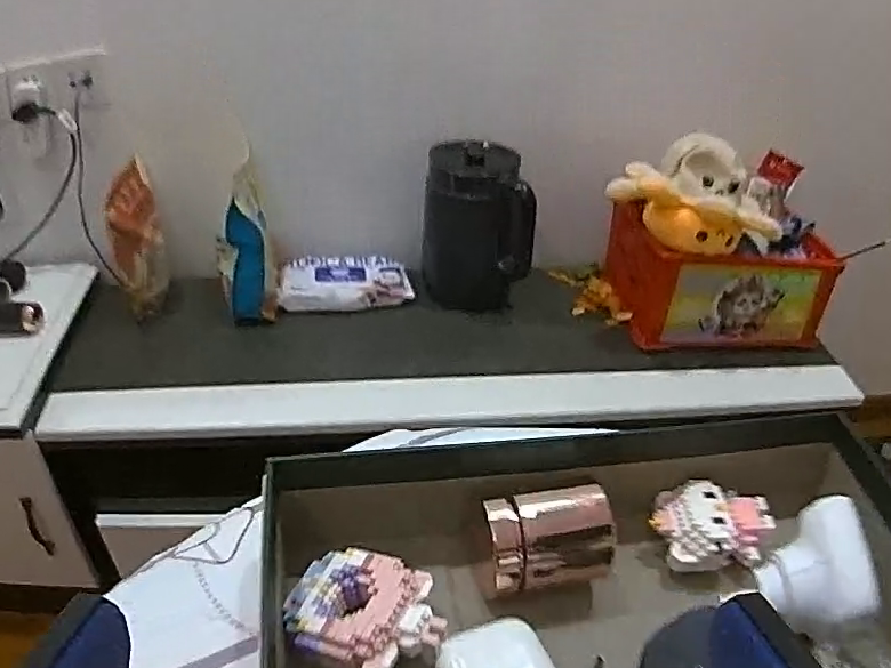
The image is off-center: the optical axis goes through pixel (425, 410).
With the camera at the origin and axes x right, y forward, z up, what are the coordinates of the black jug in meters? (0.087, 0.954, 0.233)
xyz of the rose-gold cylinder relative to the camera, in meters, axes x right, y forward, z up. (0.055, 0.277, -0.064)
